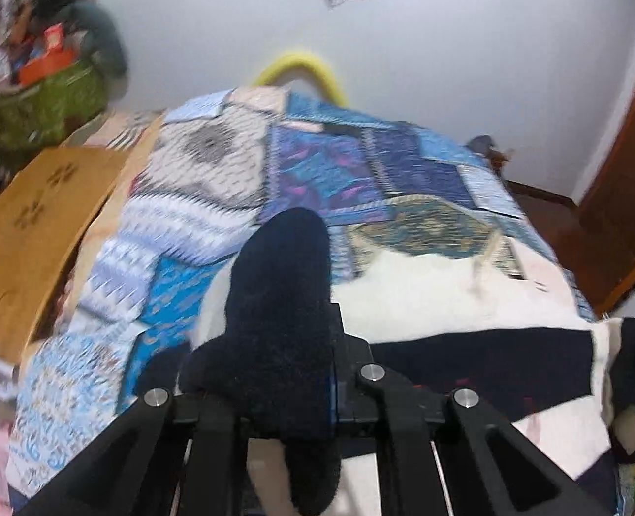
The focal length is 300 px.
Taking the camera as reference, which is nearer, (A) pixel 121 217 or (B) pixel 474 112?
(A) pixel 121 217

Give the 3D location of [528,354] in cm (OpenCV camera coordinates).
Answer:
(21.3, 10.1, 24.1)

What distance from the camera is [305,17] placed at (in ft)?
3.168

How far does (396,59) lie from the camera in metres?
1.113

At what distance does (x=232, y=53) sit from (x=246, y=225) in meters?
1.092

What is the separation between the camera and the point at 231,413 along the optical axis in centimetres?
6.7

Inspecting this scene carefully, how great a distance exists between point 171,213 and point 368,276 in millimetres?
292

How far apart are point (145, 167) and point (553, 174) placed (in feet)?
7.467

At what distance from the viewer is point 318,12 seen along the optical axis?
948mm

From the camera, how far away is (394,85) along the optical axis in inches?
47.64

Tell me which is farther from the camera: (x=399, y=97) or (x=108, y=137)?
(x=399, y=97)

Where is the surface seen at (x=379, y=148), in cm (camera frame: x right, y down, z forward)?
(12.8, -22.0, 57.7)

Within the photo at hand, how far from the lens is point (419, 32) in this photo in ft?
3.302

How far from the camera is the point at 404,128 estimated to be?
630mm

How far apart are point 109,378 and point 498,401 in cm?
35.7

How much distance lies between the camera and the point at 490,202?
53.2cm

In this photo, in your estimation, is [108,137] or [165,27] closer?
[108,137]
